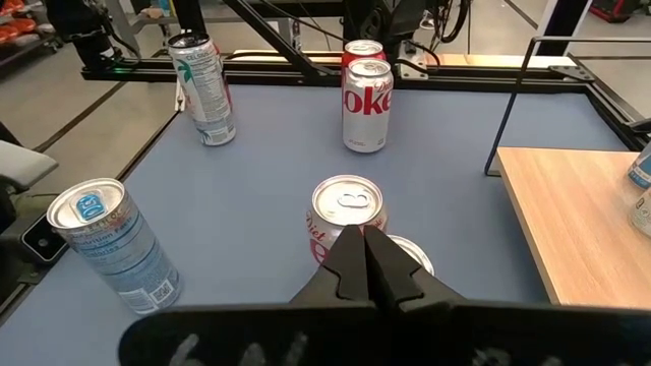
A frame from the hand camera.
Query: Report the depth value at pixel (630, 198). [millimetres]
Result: 352mm.
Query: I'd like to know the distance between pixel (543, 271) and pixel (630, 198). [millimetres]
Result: 154mm.
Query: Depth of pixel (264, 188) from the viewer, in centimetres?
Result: 44.6cm.
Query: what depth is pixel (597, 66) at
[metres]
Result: 2.567m.
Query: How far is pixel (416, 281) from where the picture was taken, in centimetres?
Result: 6.8cm.
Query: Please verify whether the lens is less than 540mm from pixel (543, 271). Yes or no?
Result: Yes.
